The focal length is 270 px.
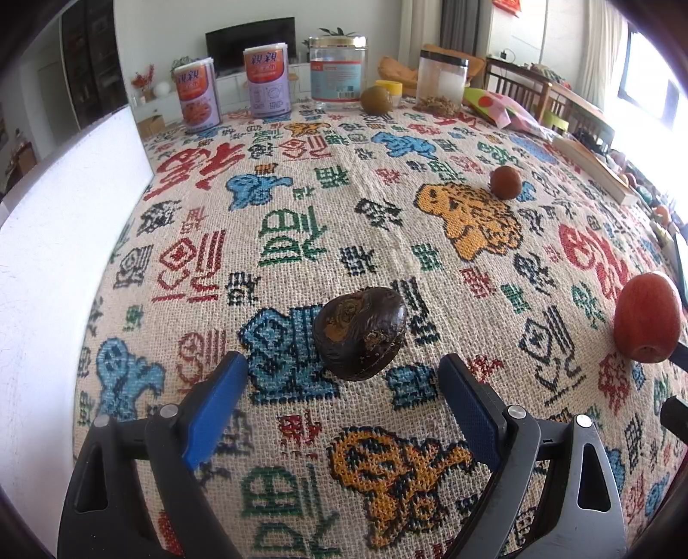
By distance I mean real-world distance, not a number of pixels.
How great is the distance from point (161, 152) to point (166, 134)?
0.11 metres

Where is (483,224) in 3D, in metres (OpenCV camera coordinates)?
(0.109, -0.046, 0.179)

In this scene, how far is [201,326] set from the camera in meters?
0.13

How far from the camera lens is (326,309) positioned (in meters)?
0.11

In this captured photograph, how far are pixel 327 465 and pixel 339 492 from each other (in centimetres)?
1.3

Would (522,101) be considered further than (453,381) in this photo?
Yes

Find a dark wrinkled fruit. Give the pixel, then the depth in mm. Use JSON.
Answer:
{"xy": [359, 333], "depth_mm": 98}

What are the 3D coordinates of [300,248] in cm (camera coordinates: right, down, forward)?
(-2.5, -2.2, 16.3)

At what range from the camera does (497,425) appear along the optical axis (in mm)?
62

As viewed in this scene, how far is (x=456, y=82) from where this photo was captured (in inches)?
12.60

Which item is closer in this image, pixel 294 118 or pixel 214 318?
pixel 214 318

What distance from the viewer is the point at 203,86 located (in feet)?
0.89

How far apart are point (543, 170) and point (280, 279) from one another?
1.231ft

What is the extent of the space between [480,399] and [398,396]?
41mm

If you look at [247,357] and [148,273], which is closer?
[247,357]

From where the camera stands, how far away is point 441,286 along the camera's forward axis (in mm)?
145

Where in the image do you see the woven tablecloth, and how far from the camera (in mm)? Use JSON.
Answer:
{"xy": [301, 207], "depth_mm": 189}

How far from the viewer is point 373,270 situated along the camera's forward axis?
0.15m

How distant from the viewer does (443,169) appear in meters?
0.23
